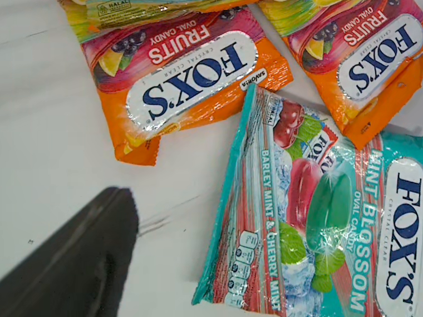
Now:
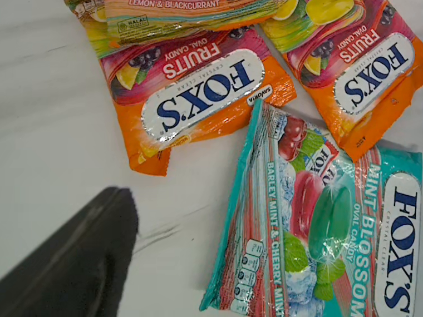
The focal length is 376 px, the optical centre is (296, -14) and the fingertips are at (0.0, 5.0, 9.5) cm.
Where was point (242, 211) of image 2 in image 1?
[236, 201]
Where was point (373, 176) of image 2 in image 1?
[374, 162]
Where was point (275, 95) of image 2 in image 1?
[270, 79]
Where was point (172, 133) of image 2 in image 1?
[159, 121]
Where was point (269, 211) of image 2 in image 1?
[264, 201]
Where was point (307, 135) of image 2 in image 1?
[304, 121]
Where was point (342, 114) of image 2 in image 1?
[346, 101]
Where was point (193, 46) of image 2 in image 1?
[181, 29]
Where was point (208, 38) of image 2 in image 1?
[197, 20]
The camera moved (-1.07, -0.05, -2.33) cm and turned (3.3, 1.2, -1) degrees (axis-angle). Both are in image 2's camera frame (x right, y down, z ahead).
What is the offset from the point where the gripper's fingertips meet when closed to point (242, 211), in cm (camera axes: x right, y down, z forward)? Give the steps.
Same point in image 1: (236, 201)
Lens distortion: small
With the camera's turn undone = (236, 201) rotated by (-3.3, -1.2, 1) degrees = (222, 230)
Parallax in x = 222 - 242 = -20 px
Pixels from centre = 222 - 296 = -74 px
Depth = (focal length · move right - pixels from centre · move ahead) / parallax = (376 · (-1.07) - (-74) · (-2.33)) / (-20) = (-402.32 - 172.42) / (-20) = -574.74 / (-20) = 28.7 cm
Right of the camera ≈ -4.2 cm
Down from the camera ≈ 16.1 cm
Offset = (right, down, depth) - fingertips = (-4.2, 16.1, 28.7) - (0.0, 5.0, 9.5) = (-4.2, 11.1, 19.2) cm
If I closed now, would that point be between the fingertips? no
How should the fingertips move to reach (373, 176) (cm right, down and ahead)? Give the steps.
Same point in image 1: (374, 162)
Lens distortion: small
With the camera's turn undone = (374, 162) rotated by (-3.3, -1.2, 1) degrees = (365, 190)
Parallax in y = 190 - 176 = 14 px
Pixels from centre = 190 - (-14) = 204 px
Depth = (focal length · move down - pixels from centre · move ahead) / parallax = (376 · (-0.05) - 204 · (-2.33)) / 14 = (-18.8 - (-475.32)) / 14 = 456.52 / 14 = 32.6 cm
Right of the camera ≈ 6.6 cm
Down from the camera ≈ 15.5 cm
Offset = (right, down, depth) - fingertips = (6.6, 15.5, 32.6) - (0.0, 5.0, 9.5) = (6.6, 10.5, 23.1) cm
If I closed now, would that point be between the fingertips? no
